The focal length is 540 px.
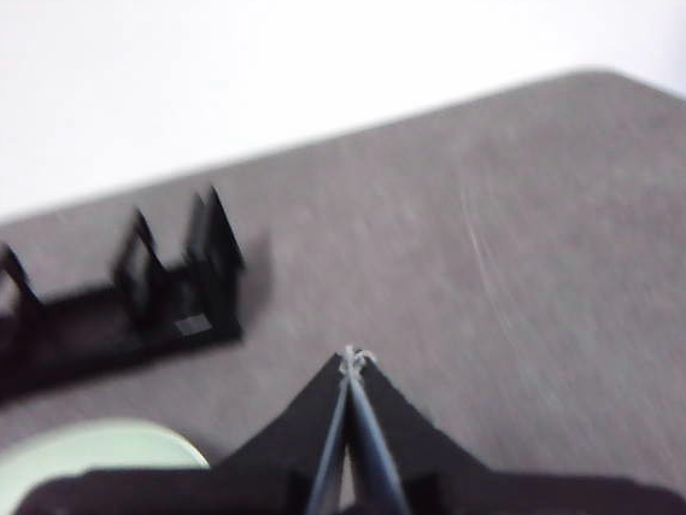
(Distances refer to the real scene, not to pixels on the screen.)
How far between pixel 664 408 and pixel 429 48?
1.899ft

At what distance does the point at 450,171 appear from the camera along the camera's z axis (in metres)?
0.583

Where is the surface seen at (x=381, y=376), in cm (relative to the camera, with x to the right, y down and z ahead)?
(0.8, 2.5, 11.2)

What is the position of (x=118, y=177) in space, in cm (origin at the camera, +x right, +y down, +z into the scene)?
(-31.2, -11.1, 76.7)

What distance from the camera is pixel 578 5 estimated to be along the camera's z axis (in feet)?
2.372

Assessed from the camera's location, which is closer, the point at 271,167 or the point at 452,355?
the point at 452,355

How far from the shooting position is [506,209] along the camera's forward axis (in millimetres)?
485

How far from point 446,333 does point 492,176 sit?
0.808 feet

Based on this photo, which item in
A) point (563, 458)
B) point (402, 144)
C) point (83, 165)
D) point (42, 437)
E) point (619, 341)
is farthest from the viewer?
point (83, 165)

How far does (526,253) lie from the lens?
1.378ft

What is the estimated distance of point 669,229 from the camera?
1.329ft

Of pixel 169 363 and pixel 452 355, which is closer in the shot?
pixel 452 355

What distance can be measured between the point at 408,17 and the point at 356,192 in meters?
0.274

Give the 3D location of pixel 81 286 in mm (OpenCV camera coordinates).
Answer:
(-260, 29, 550)

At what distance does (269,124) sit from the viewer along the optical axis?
75.5 centimetres

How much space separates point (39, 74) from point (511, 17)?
610mm

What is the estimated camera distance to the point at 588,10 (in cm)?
72.7

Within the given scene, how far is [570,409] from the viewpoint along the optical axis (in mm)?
287

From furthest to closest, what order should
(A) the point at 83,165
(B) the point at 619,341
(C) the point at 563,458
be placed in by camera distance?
(A) the point at 83,165 → (B) the point at 619,341 → (C) the point at 563,458

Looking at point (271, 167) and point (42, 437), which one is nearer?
point (42, 437)

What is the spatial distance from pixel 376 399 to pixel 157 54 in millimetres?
699

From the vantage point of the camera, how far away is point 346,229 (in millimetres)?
524

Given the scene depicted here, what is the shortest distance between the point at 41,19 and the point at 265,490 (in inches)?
30.21
